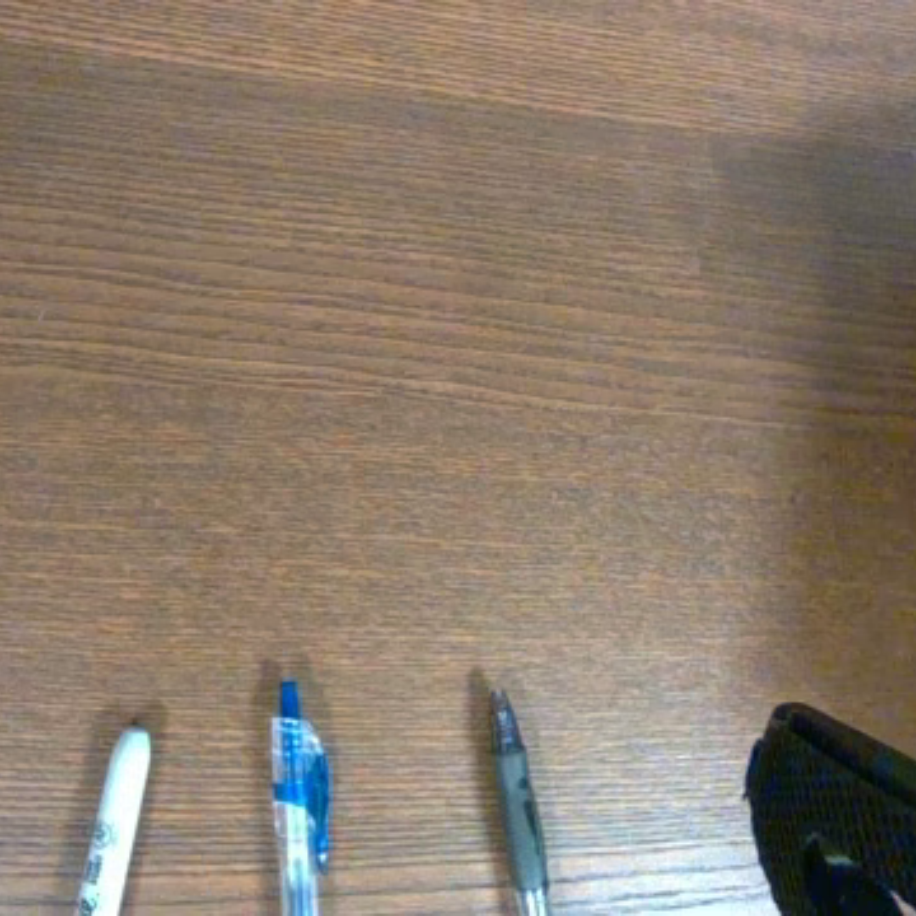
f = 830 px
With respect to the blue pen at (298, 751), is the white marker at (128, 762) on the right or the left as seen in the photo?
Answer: Left
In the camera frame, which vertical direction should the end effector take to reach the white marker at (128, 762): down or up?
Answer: Down
